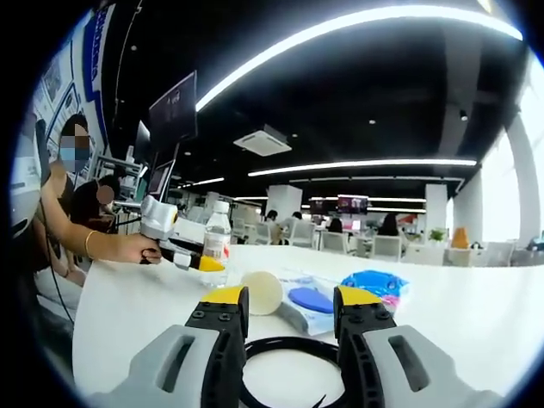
In camera coordinates, the point at (423, 149) has a depth of 2.7 metres.
Measured from the camera, the point at (234, 119) is 3.3 metres away.
Measured point to point, the point at (370, 102) and the point at (170, 278) are 3.0 metres apart.
Measured from the camera, the point at (393, 205) is 4.5 metres away.
